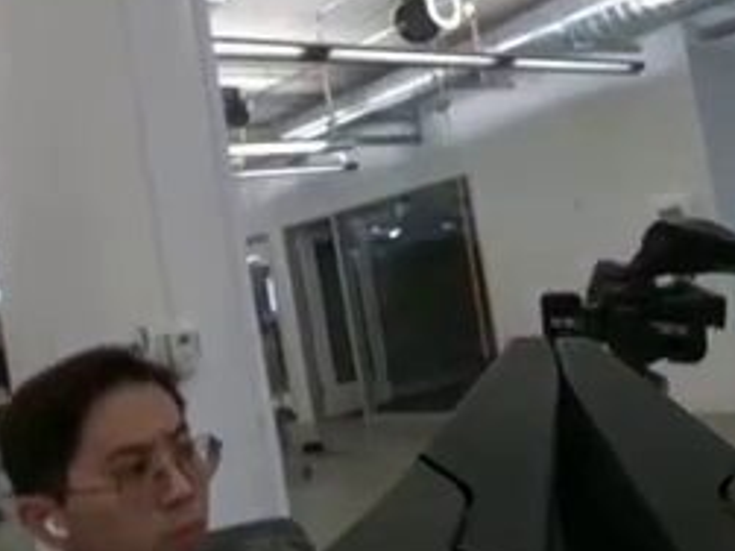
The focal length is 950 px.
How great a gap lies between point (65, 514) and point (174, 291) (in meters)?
1.945

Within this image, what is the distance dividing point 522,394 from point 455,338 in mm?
5948

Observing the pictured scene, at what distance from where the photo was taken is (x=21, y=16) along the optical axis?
9.361 feet

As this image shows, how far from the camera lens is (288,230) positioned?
5.998m

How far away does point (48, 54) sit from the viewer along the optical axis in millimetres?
2844

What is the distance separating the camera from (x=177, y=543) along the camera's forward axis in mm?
998

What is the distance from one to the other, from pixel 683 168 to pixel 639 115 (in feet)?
1.376

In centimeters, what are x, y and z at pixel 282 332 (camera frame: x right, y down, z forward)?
(-49.7, 34.0, 597.3)

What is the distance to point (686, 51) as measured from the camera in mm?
5378

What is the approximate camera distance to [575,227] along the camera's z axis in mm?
5769

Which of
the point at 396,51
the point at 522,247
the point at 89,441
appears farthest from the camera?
the point at 522,247

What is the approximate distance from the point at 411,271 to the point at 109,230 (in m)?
3.327

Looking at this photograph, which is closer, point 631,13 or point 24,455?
point 24,455

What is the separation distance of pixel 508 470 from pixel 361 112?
20.069 ft

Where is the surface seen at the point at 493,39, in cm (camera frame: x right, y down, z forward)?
(75.7, -140.2, 551.7)

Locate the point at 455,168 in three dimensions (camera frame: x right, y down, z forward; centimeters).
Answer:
(57.9, -69.1, 604.8)

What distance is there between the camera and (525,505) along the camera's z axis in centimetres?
6.8

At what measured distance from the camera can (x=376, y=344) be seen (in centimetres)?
600.5

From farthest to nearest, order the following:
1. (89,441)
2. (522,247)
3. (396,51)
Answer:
(522,247) > (396,51) > (89,441)

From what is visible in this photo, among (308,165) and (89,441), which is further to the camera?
(308,165)

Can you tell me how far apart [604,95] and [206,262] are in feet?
11.357

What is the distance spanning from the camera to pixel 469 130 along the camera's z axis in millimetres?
6020
